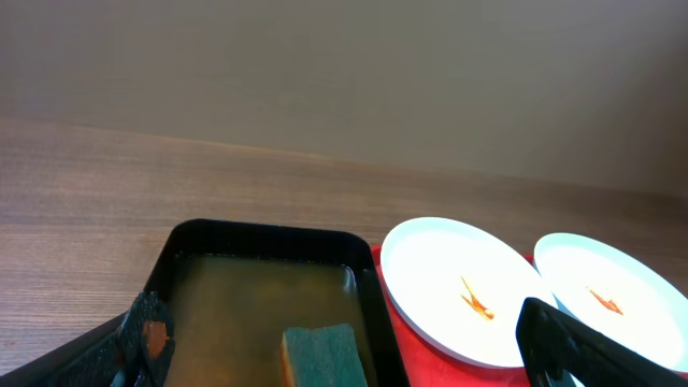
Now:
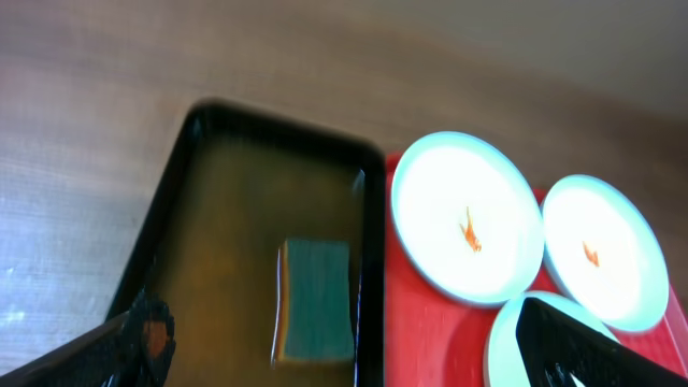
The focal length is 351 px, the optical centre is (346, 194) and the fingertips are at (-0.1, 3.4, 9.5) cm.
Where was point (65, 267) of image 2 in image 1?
out of view
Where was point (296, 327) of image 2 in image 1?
out of view
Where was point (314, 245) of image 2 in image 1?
[314, 331]
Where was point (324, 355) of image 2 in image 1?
out of view
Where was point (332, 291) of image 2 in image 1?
[344, 375]
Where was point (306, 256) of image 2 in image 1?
[308, 342]
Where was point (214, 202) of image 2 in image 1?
[201, 315]
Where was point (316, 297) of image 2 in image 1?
[327, 384]
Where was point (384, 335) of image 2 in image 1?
out of view
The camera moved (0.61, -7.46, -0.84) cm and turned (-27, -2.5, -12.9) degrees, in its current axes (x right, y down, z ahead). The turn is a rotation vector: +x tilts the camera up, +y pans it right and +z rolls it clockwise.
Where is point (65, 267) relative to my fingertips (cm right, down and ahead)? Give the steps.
In image 1: out of view, so can't triangulate
Estimated depth ≈ 24.8 cm
Right of the camera ≈ -20.2 cm
Down from the camera ≈ 5.2 cm
Offset = (right, down, depth) − fingertips = (-20.2, 5.2, 24.8) − (-0.1, 3.4, 9.5) = (-20.1, 1.8, 15.3) cm
Between the fingers? no
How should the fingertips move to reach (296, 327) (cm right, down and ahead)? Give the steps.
In image 1: out of view, so can't triangulate
Estimated depth ≈ 25.5 cm
Right of the camera = (x − centre x) × depth / focal length = (296 − 346) × 25.5 / 351 = -3.6 cm
Down from the camera = (y − centre y) × depth / focal length = (327 − 194) × 25.5 / 351 = 9.7 cm
Offset = (right, down, depth) − fingertips = (-3.6, 9.7, 25.5) − (-0.1, 3.4, 9.5) = (-3.5, 6.3, 16.0) cm
Between the fingers? no
